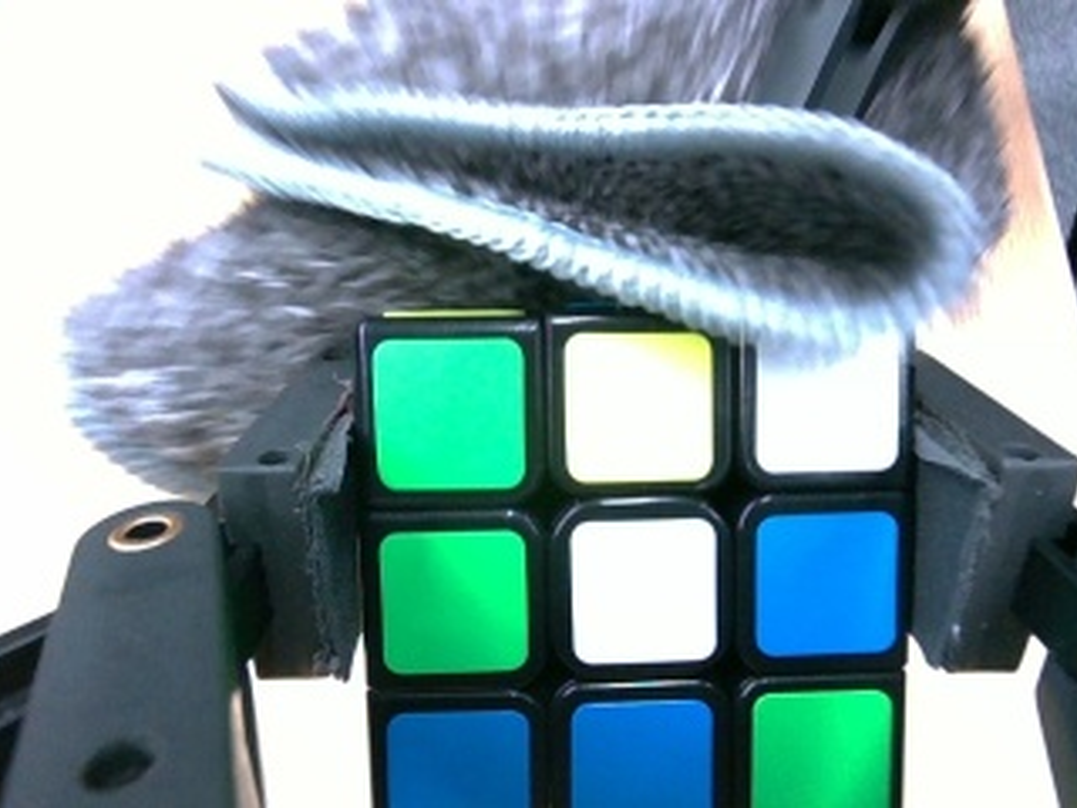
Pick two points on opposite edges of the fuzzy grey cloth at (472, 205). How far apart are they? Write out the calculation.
Actual size ~ 15.0 cm
Endpoints: (121, 281), (983, 96)
Size in the image = sqrt((983 - 121)**2 + (281 - 96)**2) = 882 px
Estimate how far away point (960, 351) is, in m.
0.206
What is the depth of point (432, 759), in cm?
8.3
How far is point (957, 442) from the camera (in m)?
0.082
